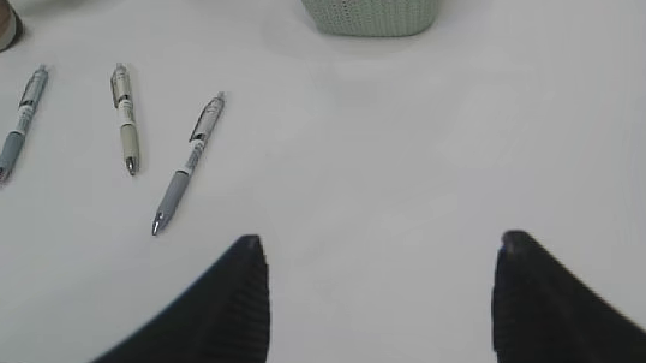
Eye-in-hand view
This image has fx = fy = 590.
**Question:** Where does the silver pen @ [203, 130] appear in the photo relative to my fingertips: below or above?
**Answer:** The silver pen @ [203, 130] appears above the fingertips in the photo.

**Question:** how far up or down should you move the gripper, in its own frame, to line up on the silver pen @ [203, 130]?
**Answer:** Shift 139 mm down.

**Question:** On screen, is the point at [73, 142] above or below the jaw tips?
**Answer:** In the photo, the point at [73, 142] is above the jaw tips.

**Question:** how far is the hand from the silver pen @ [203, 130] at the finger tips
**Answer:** The silver pen @ [203, 130] is 414 mm away.

